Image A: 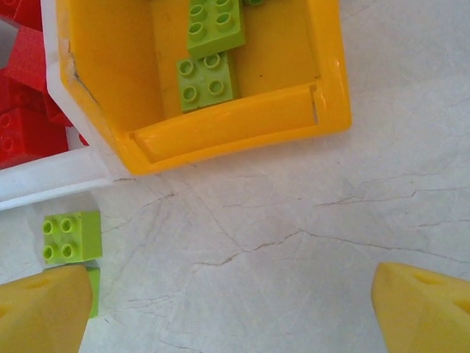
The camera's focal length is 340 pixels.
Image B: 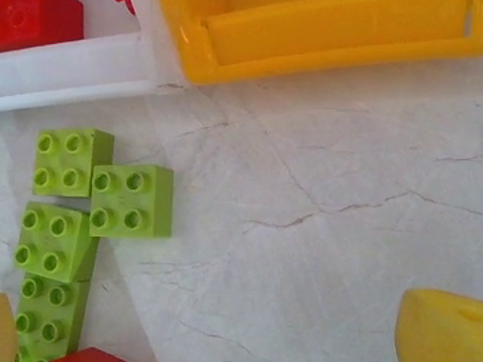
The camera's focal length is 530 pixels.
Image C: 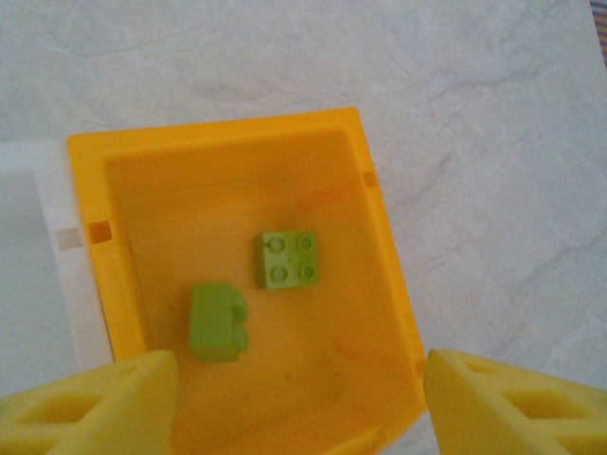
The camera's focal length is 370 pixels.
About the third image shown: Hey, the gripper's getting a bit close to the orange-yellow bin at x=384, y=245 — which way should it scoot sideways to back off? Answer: Left.
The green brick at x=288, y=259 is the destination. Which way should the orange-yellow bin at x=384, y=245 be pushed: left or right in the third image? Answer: Left.
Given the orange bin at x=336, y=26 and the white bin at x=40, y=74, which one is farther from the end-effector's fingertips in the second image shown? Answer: The white bin.
